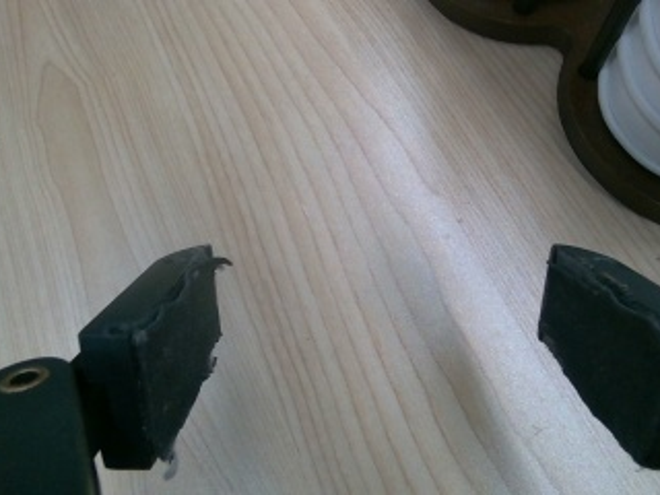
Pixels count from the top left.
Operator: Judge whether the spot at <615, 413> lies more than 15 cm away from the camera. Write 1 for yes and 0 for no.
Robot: 0
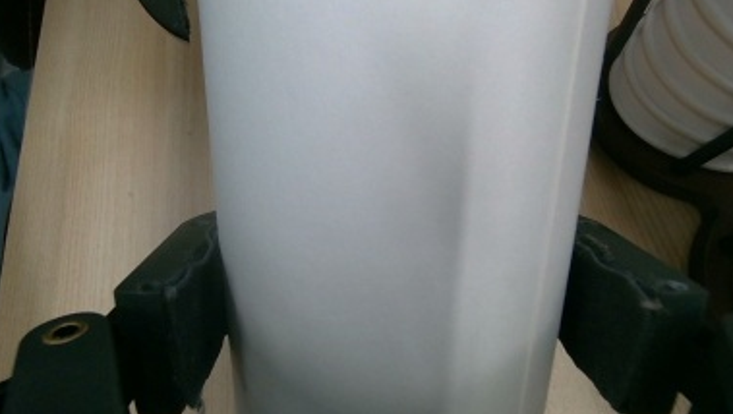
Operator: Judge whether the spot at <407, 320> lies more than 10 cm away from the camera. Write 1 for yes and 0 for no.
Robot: 0
